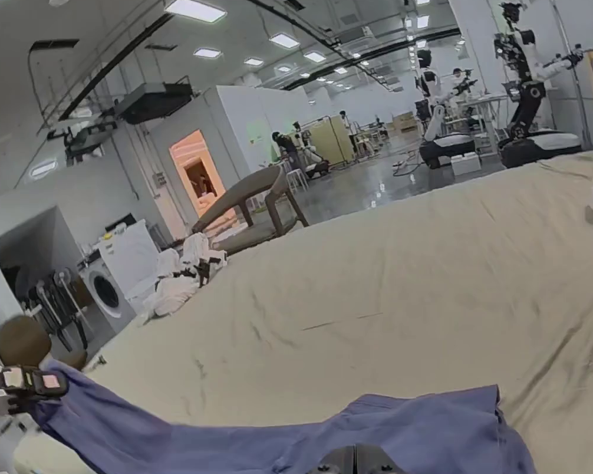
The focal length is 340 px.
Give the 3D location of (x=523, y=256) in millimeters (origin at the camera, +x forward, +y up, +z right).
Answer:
(490, -20, 390)

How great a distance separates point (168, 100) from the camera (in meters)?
7.081

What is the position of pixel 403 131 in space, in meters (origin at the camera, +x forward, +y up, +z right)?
(7.175, 2.471, 2.307)

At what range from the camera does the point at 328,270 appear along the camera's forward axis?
80.9 cm

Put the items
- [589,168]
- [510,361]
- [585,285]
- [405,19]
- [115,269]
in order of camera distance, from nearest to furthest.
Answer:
[510,361], [585,285], [589,168], [115,269], [405,19]

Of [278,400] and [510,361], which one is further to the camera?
[278,400]

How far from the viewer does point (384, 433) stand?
232mm

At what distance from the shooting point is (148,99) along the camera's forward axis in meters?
6.613

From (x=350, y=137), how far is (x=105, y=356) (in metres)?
7.312

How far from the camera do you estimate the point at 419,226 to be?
2.753 ft

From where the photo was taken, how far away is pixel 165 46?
6948 millimetres

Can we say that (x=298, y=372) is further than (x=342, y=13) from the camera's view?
No

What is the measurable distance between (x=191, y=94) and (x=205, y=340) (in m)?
8.001

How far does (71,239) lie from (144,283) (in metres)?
5.952

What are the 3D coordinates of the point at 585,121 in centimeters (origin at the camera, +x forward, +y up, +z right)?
(247.8, 138.4, 283.0)

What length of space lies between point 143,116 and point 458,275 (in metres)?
8.237

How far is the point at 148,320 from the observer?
45.76 inches

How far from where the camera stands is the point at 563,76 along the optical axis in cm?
264.9

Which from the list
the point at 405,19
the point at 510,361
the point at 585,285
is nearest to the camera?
the point at 510,361

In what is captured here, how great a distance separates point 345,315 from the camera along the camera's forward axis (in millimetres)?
570

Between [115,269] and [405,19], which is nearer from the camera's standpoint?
[115,269]

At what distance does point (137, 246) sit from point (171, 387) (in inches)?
102.72

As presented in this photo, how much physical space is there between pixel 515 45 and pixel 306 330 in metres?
2.773
